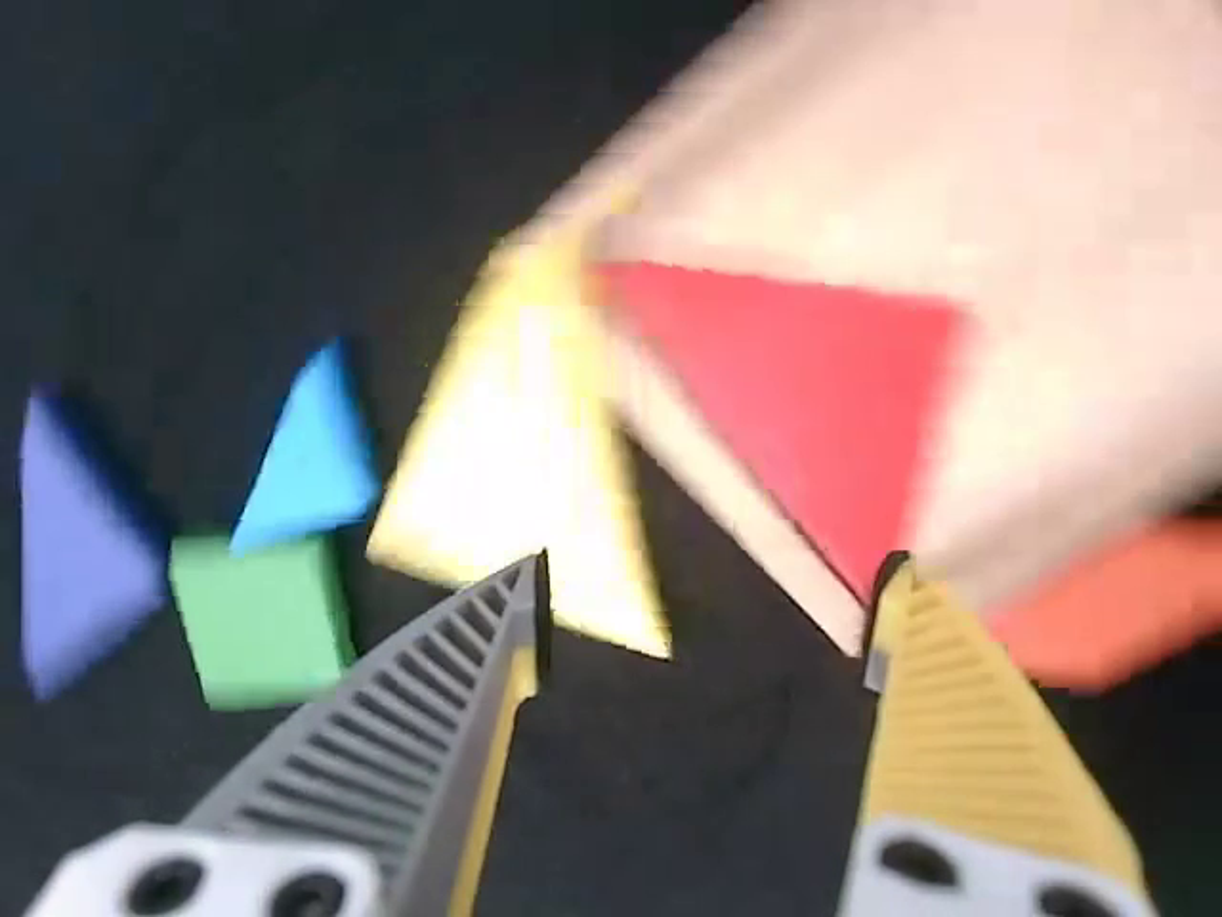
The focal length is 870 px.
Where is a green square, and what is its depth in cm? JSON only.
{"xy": [258, 616], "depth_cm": 18.9}
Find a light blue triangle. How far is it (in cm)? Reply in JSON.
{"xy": [316, 449], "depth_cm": 17.8}
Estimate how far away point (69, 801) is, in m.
0.221
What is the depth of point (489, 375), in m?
0.174
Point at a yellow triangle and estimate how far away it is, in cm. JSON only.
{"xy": [518, 480], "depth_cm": 18.0}
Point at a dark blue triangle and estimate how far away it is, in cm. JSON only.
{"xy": [77, 545], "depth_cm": 19.1}
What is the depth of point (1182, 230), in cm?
15.6
